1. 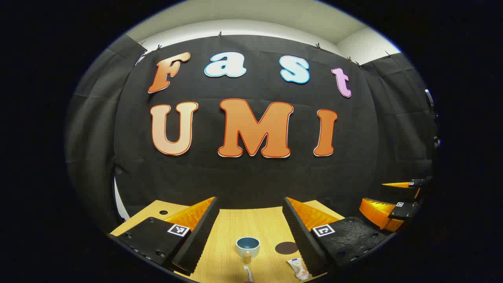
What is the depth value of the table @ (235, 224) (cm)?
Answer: around 54.0 cm
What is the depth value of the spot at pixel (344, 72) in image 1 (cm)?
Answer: around 63.0 cm
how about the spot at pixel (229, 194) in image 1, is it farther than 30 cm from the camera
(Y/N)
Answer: Y
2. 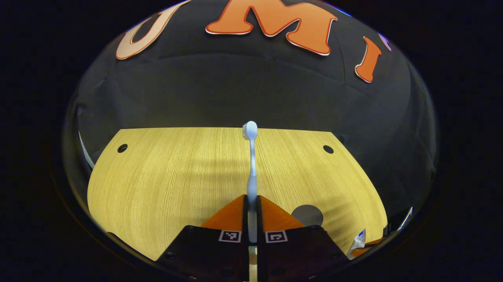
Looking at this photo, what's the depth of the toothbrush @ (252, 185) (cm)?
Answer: around 14.5 cm
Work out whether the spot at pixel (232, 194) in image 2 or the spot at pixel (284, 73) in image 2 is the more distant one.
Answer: the spot at pixel (284, 73) in image 2
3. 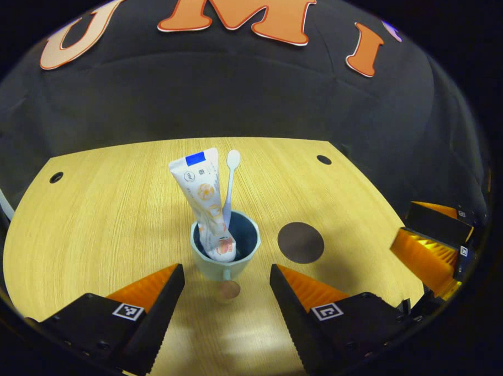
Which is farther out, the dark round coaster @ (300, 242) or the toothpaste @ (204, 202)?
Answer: the dark round coaster
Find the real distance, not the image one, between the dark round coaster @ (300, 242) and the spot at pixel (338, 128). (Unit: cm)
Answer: around 62.9 cm
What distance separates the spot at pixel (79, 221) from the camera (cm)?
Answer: around 24.8 cm
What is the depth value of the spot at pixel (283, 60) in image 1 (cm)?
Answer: around 59.6 cm
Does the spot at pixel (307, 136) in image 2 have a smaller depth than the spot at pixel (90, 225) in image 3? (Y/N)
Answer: N
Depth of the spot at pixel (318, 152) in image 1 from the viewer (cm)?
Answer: around 64.3 cm
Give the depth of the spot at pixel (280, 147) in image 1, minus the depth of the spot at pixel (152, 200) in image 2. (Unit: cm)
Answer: 40.7 cm
